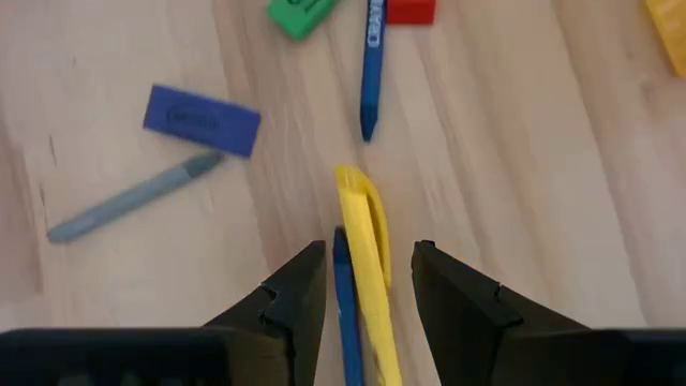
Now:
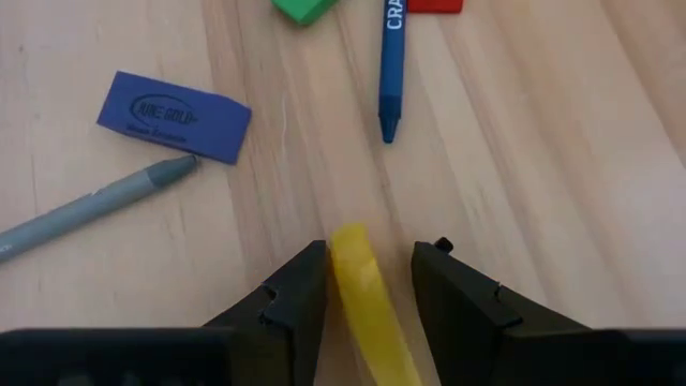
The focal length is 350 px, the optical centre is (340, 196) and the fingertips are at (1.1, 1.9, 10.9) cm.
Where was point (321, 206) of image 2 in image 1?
[316, 192]
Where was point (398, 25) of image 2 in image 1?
[376, 40]
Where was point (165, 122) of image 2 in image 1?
[194, 127]
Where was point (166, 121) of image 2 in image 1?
[195, 126]
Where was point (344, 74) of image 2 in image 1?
[332, 81]
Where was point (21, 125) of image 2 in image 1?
[86, 127]
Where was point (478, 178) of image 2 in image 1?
[438, 171]
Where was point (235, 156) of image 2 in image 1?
[249, 151]
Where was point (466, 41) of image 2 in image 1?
[435, 50]
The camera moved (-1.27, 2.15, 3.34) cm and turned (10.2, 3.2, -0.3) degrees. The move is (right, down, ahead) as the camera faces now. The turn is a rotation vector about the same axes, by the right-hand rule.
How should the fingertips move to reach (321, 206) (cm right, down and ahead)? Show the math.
In image 1: (316, 192)
Lens distortion: small
With the camera's turn undone = (316, 192) rotated by (-10.2, -3.2, 0.3) degrees = (296, 255)
Parallax in y = 255 - 206 = 49 px
Pixels from centre = 255 - 196 = 59 px
Depth = (focal length · move down - pixels from centre · move ahead) / parallax = (350 · 2.15 - 59 · 3.34) / 49 = (752.5 - 197.06) / 49 = 555.44 / 49 = 11.3 cm
Right of the camera = (x - centre x) · depth / focal length = (321 - 340) · 11.3 / 350 = -0.6 cm
Down from the camera = (y - centre y) · depth / focal length = (206 - 196) · 11.3 / 350 = 0.3 cm
Offset = (right, down, depth) - fingertips = (-0.6, 0.3, 11.3) - (1.1, 1.9, 10.9) = (-1.7, -1.6, 0.4) cm
Would closing now pinch that exact spot? maybe
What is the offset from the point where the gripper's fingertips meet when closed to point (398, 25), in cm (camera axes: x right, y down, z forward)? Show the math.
In image 1: (376, 40)
Lens distortion: small
With the camera's turn undone = (376, 40) rotated by (-10.2, -3.2, 0.3) degrees = (355, 110)
Parallax in y = 110 - 25 = 85 px
Pixels from centre = 110 - 196 = -86 px
Depth = (focal length · move down - pixels from centre · move ahead) / parallax = (350 · 2.15 - (-86) · 3.34) / 85 = (752.5 - (-287.24)) / 85 = 1039.74 / 85 = 12.2 cm
Right of the camera = (x - centre x) · depth / focal length = (398 - 340) · 12.2 / 350 = 2.0 cm
Down from the camera = (y - centre y) · depth / focal length = (25 - 196) · 12.2 / 350 = -6.0 cm
Offset = (right, down, depth) - fingertips = (2.0, -6.0, 12.2) - (1.1, 1.9, 10.9) = (0.9, -7.9, 1.3) cm
Would closing now pinch that exact spot? no
